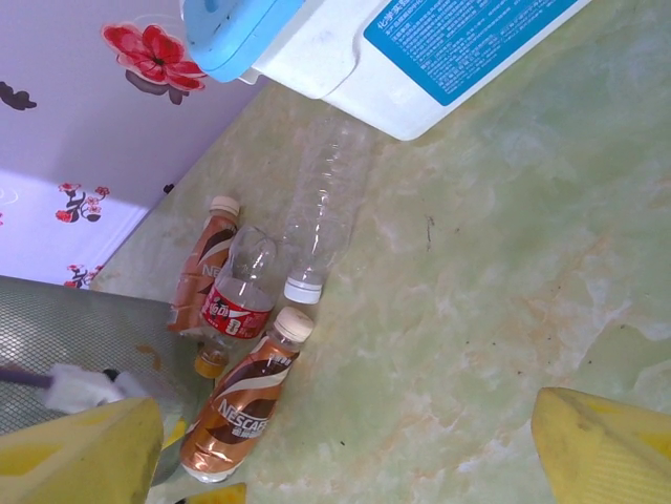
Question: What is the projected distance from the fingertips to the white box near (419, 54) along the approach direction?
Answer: Roughly 20.8 cm ahead of the tips.

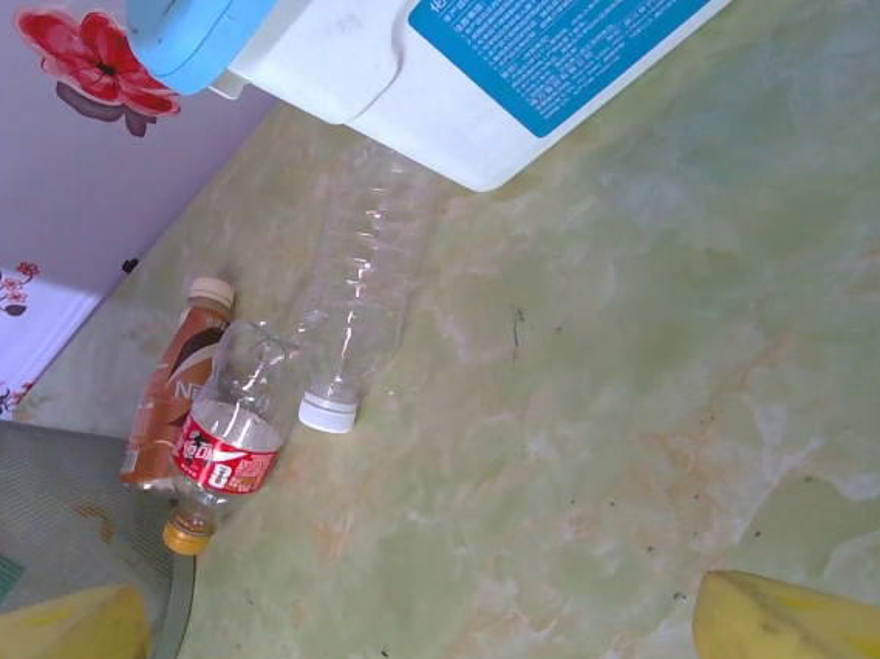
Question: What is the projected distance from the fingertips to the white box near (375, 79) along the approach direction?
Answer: Roughly 18.3 cm ahead of the tips.

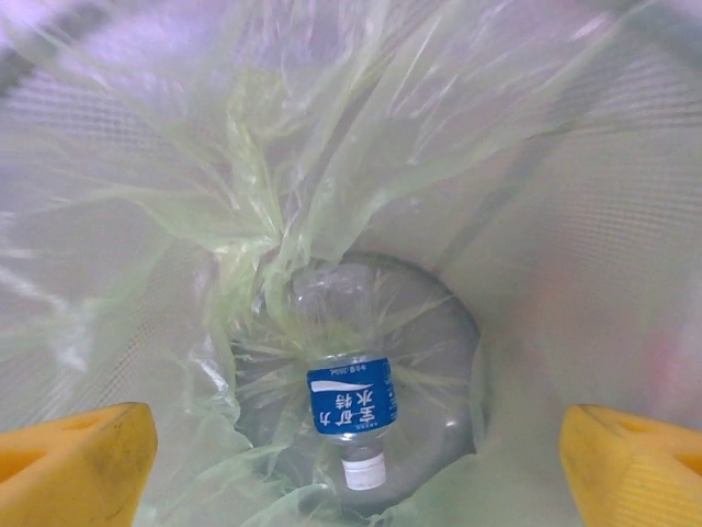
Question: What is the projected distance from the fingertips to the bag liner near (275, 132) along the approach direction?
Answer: Roughly 10.7 cm ahead of the tips.

